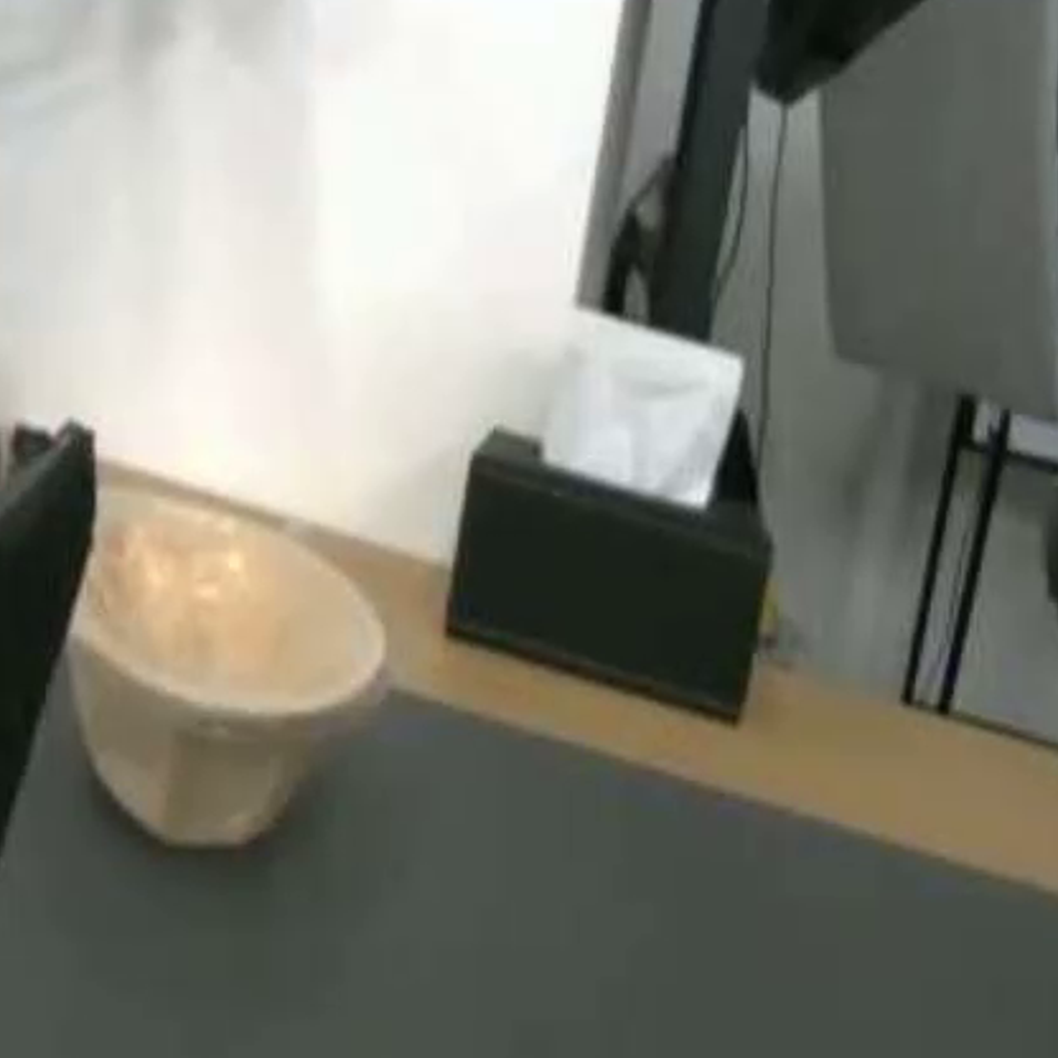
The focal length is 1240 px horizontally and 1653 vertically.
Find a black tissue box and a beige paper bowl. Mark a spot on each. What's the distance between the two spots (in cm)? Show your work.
Black tissue box: pixel (588, 578), depth ≈ 78.0 cm
Beige paper bowl: pixel (222, 647), depth ≈ 58.8 cm
Gap in the image plane ≈ 19.3 cm
Depth gap = 78.0 - 58.8 = 19.2 cm
Total distance = sqrt(gap in the image plane^2 + depth gap^2) = sqrt(19.3^2 + 19.2^2) = 27.2 cm
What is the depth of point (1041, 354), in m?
1.816
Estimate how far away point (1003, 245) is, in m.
1.829
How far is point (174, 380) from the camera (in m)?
0.976
